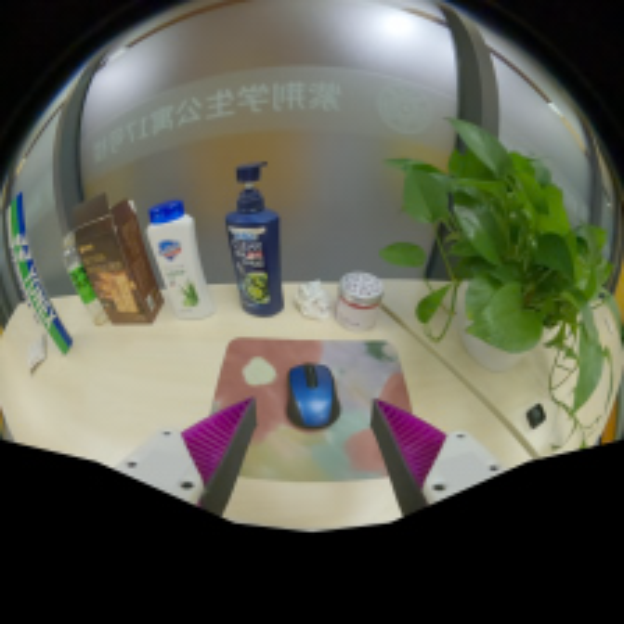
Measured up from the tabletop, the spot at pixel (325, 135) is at 0.28 m.
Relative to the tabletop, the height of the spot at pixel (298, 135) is 0.28 m.
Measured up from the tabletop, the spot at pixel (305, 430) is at 0.00 m.
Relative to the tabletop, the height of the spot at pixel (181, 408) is 0.00 m.
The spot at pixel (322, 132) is 0.28 m above the tabletop.
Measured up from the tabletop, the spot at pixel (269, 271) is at 0.09 m.
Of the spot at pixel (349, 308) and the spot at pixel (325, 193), the spot at pixel (349, 308) is lower.
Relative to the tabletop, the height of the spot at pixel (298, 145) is 0.26 m.
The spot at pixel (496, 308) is 0.18 m above the tabletop.
